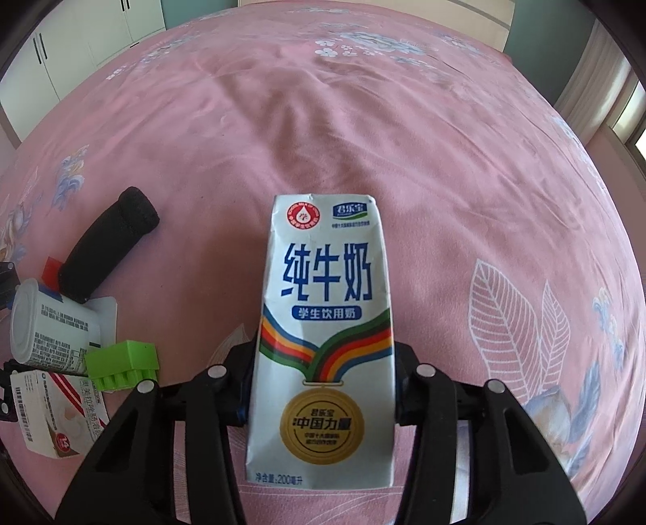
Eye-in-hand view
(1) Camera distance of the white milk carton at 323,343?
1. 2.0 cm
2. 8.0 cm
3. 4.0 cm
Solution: 2. 8.0 cm
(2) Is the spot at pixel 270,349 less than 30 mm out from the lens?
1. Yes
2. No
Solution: 2. No
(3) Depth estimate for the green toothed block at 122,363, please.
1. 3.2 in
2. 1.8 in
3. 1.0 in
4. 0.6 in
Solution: 1. 3.2 in
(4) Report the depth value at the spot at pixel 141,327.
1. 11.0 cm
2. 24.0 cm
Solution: 1. 11.0 cm
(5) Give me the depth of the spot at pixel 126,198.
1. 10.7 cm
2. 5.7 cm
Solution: 1. 10.7 cm
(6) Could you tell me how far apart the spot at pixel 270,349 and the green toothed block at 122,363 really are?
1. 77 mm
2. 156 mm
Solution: 1. 77 mm
